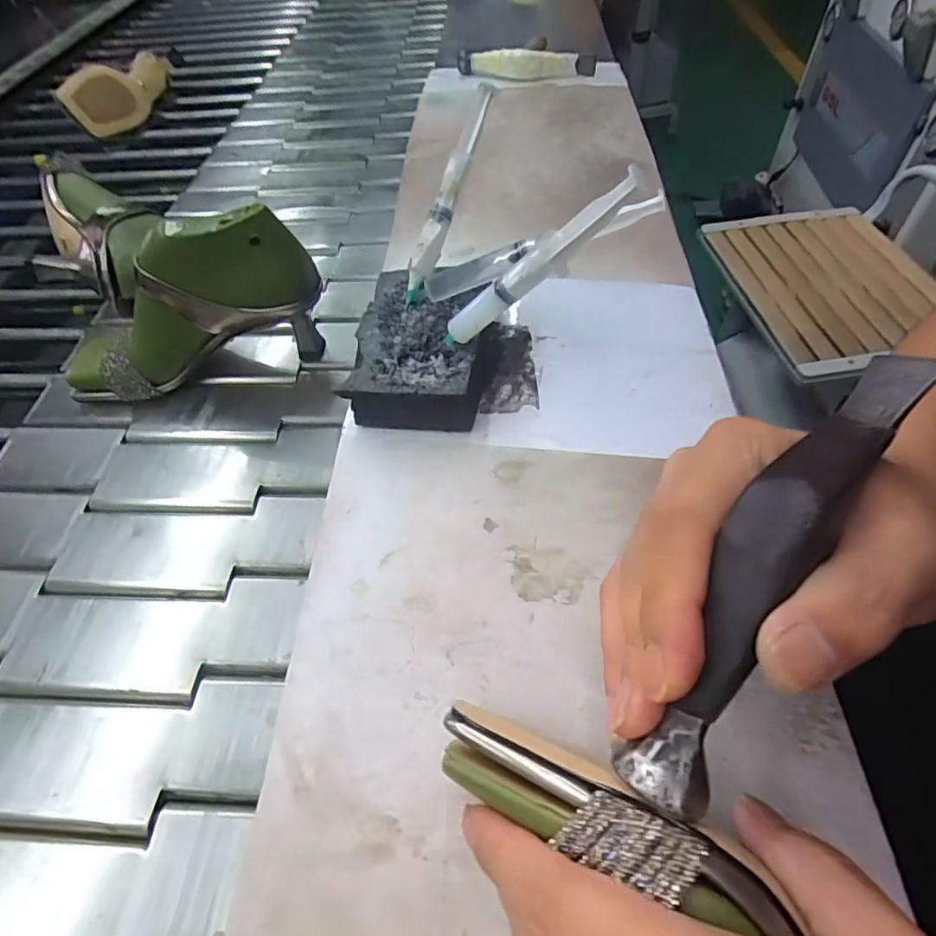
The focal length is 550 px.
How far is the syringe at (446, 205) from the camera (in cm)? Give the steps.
Endpoints: (491, 86), (408, 303)
Physical size ≈ 15.3 cm
Size in pixels = √((491 − 408)² + (303 − 86)²) = 232 px
Distance = focal length × physical size ÷ size in pixels = 550 × 15.3 ÷ 232 = 36.3 cm
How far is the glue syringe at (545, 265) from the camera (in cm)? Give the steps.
Endpoints: (448, 339), (642, 175)
Physical size ≈ 13.7 cm
Size in pixels = √((642 − 448)² + (339 − 175)²) = 254 px
Distance = focal length × physical size ÷ size in pixels = 550 × 13.7 ÷ 254 = 29.7 cm
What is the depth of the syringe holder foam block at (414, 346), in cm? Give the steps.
Endpoints: (405, 272), (406, 430)
Physical size ≈ 10.6 cm
Size in pixels = √((406 − 405)² + (430 − 272)²) = 158 px
Distance = focal length × physical size ÷ size in pixels = 550 × 10.6 ÷ 158 = 36.9 cm
